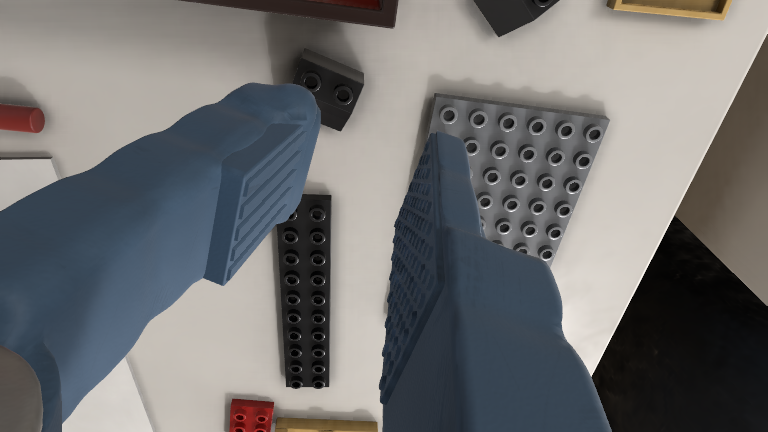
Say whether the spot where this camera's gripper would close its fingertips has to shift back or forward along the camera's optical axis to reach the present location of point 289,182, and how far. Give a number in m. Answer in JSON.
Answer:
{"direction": "back", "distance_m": 0.022}

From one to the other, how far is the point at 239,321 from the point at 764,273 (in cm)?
34.7

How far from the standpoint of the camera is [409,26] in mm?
245

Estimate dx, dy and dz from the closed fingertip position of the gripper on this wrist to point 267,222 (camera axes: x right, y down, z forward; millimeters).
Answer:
(-35, 12, -25)

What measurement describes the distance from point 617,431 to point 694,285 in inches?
6.01

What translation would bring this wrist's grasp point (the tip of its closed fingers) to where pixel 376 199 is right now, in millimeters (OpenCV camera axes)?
(-12, 1, 151)

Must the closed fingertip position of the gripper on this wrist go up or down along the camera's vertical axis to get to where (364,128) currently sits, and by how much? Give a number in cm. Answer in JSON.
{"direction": "up", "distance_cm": 3.6}

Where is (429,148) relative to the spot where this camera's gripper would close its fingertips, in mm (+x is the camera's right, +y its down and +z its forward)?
(4, -7, -15)

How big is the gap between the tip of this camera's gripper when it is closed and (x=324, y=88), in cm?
11.3

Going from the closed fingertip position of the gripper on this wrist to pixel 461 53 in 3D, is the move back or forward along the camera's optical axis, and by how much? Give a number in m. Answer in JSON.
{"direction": "forward", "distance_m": 0.109}

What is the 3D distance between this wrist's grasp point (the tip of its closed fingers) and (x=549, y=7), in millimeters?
133

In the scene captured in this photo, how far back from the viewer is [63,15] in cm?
23.5

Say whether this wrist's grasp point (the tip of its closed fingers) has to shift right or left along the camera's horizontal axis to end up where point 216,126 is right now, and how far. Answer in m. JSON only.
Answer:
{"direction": "left", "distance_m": 0.041}

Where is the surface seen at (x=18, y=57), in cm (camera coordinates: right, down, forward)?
(-17.7, -7.7, 24.4)

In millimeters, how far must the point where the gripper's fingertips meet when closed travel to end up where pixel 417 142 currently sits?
137

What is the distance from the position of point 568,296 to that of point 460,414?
0.312 meters

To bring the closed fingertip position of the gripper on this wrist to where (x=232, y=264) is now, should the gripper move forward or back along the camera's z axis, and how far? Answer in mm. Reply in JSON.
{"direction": "back", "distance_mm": 41}

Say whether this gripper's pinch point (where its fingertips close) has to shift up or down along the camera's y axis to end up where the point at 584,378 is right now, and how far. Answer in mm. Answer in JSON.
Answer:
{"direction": "down", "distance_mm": 32}

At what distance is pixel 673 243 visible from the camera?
0.503m

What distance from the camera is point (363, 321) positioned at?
346 millimetres
